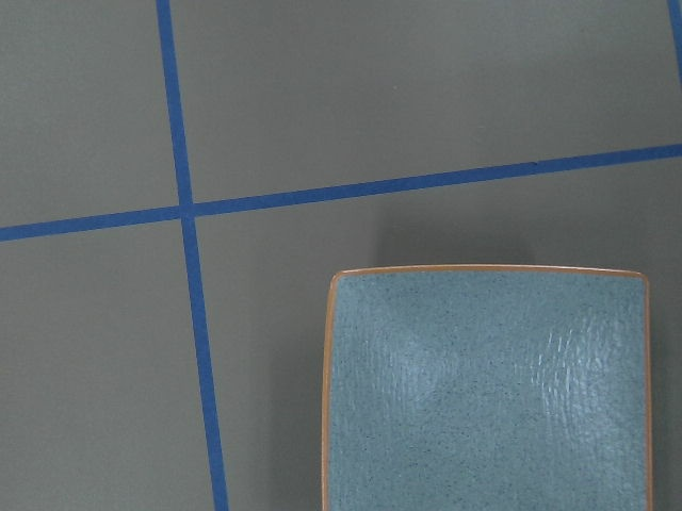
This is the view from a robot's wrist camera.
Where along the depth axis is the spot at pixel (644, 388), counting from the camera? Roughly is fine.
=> It's about 13 inches away.
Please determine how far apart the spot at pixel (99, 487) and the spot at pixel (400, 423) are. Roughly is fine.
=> I get 9 inches.
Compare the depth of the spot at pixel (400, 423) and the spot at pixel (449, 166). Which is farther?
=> The spot at pixel (449, 166), it's more distant.
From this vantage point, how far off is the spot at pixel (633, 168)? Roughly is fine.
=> 15 inches, roughly.
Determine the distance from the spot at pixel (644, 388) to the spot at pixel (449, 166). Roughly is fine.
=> Around 8 inches.
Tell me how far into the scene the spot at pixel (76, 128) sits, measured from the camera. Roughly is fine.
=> It's roughly 15 inches from the lens.
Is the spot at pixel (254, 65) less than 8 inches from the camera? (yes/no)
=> No
